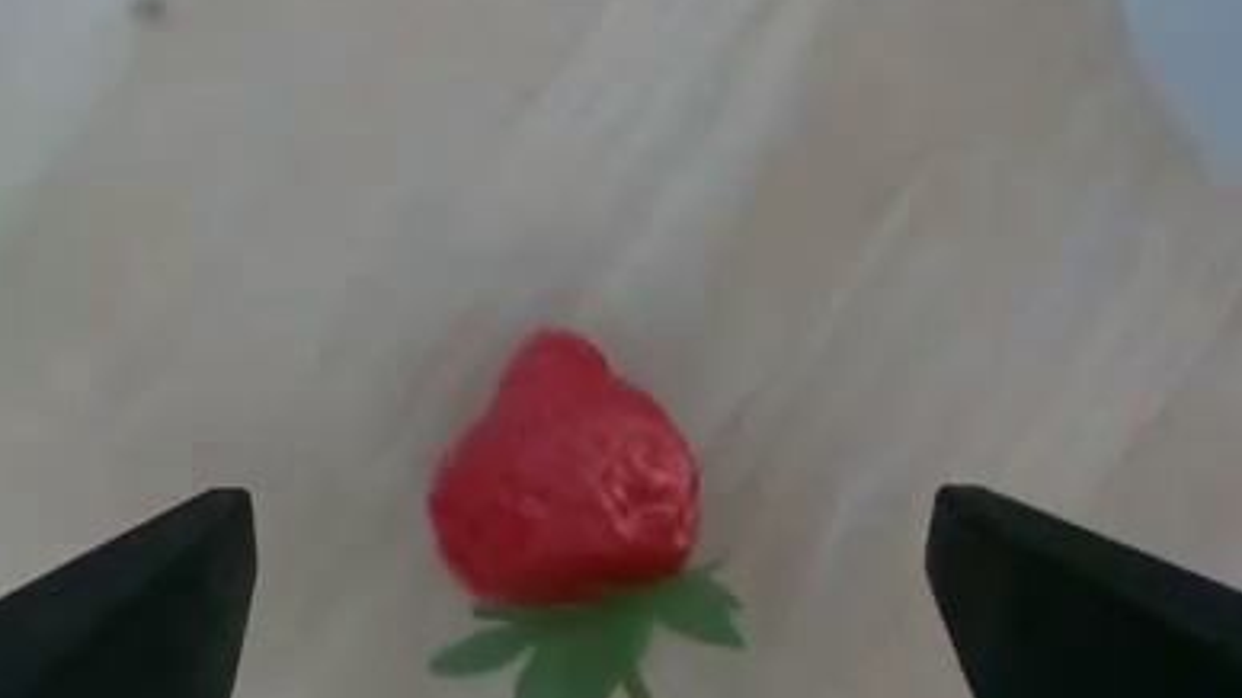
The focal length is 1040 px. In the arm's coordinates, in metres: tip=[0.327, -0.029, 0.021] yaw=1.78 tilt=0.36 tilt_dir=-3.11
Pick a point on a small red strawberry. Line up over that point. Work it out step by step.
Small red strawberry: pixel (568, 478)
Going straight down, the gripper lands at: (596, 532)
Error right in the picture ≈ -0.003 m
Error up in the picture ≈ 0.006 m
Picture right, in the arm's axes = (cos(yaw), sin(yaw)) = (cos(1.78), sin(1.78)) = (-0.208, 0.978)
Picture up, in the arm's axes = (-sin(yaw), cos(yaw)) = (-0.978, -0.208)
Move = error right × picture right + error up × picture up = -0.003 × (-0.208, 0.978) + 0.006 × (-0.978, -0.208) = (-0.005, -0.004) m
Goal = tip + move = (0.327, -0.029) + (-0.005, -0.004) = (0.322, -0.033) m
Length of the move = √((-0.005)² + (-0.004)²) = 0.006 m
Lined up before moving (within 0.02 m)? 0.006 < 0.02, so yes
